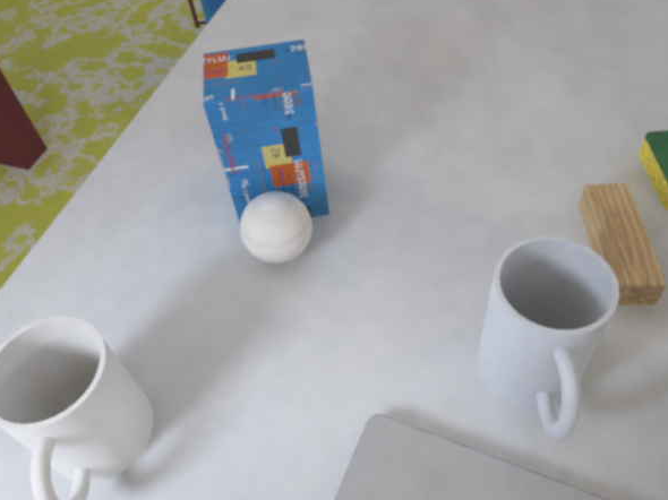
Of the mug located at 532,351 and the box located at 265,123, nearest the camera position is the mug.
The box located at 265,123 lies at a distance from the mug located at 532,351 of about 24.0 cm.
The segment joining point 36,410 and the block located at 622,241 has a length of 42.8 cm.
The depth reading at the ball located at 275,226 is 46.6 cm.
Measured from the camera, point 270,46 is 46.4 cm away.
